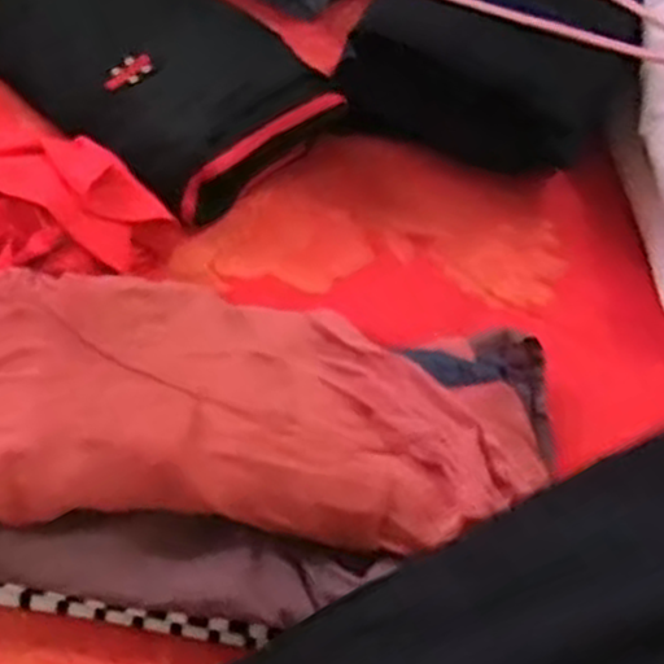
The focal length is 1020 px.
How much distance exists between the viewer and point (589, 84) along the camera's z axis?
66.0 cm

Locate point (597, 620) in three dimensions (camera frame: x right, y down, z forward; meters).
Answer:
(0.101, 0.111, 0.414)

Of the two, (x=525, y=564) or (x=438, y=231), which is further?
(x=438, y=231)

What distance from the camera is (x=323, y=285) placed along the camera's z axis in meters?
0.638

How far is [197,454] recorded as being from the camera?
46.3 centimetres

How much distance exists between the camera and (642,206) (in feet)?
2.315

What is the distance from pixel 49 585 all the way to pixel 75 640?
33 millimetres

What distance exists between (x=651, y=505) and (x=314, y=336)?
209 millimetres

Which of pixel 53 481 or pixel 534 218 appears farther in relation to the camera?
pixel 534 218

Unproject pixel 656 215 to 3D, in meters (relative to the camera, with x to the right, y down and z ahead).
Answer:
(0.209, -0.076, 0.682)

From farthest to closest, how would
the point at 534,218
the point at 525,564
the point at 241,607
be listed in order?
the point at 534,218 → the point at 241,607 → the point at 525,564

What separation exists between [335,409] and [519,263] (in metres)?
0.221

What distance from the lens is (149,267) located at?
601 millimetres

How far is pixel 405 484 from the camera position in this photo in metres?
0.489

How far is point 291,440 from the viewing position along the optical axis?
0.488 m

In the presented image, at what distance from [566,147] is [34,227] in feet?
1.173

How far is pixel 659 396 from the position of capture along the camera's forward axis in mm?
618

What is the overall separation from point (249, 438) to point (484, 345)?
0.177m

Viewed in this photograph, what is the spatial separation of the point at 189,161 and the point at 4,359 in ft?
0.734

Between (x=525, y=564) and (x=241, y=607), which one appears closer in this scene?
(x=525, y=564)

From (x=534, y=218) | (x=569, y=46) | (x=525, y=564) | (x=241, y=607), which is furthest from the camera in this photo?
(x=534, y=218)

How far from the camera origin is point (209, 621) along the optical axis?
48.5 centimetres

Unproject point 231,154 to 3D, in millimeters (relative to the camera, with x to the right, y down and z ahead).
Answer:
(-63, -112, 633)
